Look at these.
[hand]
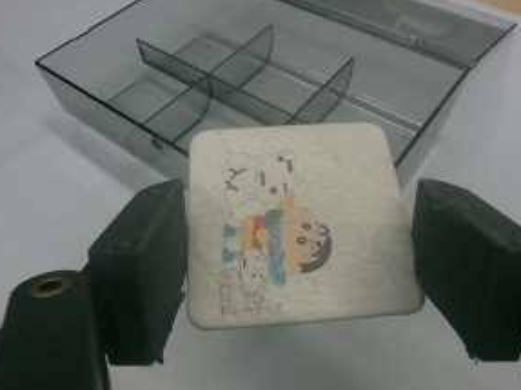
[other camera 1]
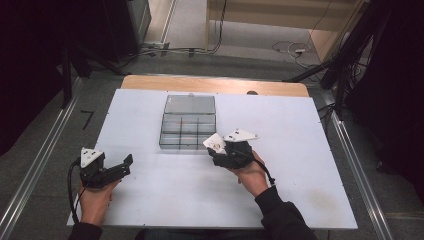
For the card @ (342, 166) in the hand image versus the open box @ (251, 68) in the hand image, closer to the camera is the card.
